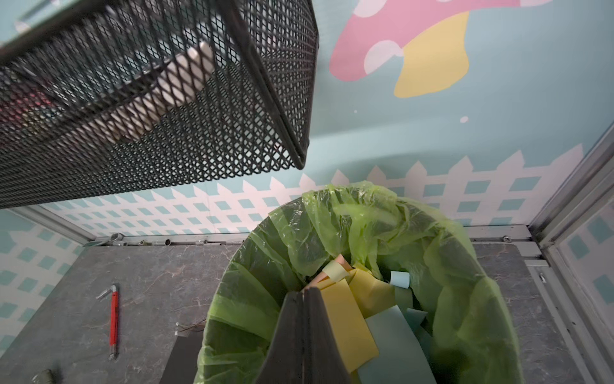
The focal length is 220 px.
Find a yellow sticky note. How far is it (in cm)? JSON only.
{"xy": [372, 291], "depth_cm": 25.3}
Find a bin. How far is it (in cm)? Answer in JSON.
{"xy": [389, 232], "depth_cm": 20.3}
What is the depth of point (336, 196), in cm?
21.1
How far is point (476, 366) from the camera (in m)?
0.137
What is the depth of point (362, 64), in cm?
23.7
